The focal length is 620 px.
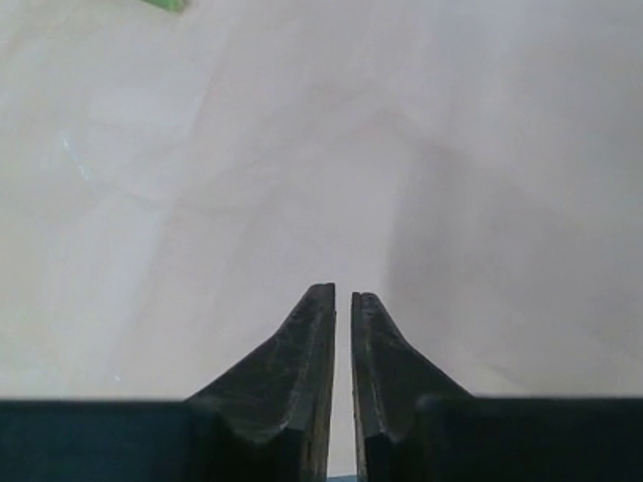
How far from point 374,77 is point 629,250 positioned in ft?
0.34

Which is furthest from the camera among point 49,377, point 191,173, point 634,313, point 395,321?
point 49,377

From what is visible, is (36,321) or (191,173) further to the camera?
(36,321)

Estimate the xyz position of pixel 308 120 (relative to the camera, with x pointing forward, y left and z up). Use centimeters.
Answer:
(22.3, 0.4, 4.4)

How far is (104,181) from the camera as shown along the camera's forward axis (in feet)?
0.82

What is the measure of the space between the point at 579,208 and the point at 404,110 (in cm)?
6.7

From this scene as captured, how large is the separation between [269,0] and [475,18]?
0.246 feet

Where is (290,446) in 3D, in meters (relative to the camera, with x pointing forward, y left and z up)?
(0.073, 0.004, -0.024)

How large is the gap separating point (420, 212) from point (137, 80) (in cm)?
12.3

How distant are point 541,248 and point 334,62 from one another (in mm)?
97

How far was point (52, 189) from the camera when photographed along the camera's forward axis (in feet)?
0.85

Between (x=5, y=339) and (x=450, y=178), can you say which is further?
(x=5, y=339)

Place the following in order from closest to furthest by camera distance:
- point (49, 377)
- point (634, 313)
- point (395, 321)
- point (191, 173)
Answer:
point (634, 313)
point (395, 321)
point (191, 173)
point (49, 377)

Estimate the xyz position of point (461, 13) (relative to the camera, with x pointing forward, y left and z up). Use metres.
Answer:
(0.203, -0.047, 0.077)

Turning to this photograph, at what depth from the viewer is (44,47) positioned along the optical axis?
0.840 feet

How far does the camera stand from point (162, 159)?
9.56 inches

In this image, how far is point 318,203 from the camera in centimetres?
22.4

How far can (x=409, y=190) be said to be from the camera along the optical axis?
0.699ft

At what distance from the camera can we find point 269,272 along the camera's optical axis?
232 mm

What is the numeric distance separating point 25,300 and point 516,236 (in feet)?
0.67

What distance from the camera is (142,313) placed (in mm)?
250

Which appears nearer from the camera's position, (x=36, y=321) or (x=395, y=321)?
(x=395, y=321)

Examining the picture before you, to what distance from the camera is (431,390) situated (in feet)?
0.28
